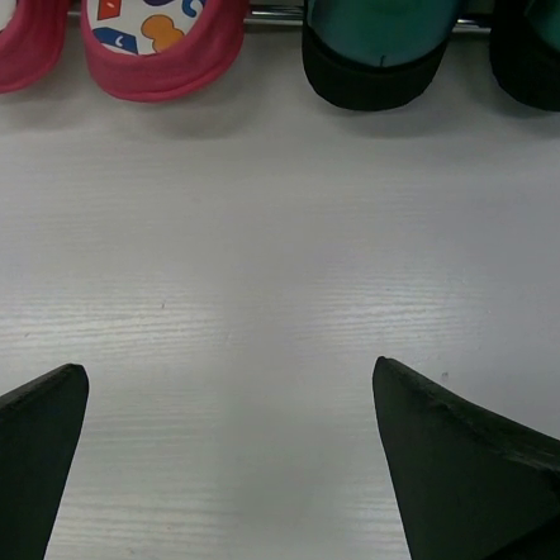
Q: To close the horizontal gap between the dark teal shoe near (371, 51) and the gripper by moving only the dark teal shoe, should it be shifted right or left?
A: Left
Q: Which direction of camera yaw, left or right, would take the pink-red patterned flip-flop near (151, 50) farther from the middle of the image?
A: Right
Q: To put the dark teal shoe on the opposite side of the pink-red patterned flip-flop in the camera's view, should it be moved right or left?
A: Left
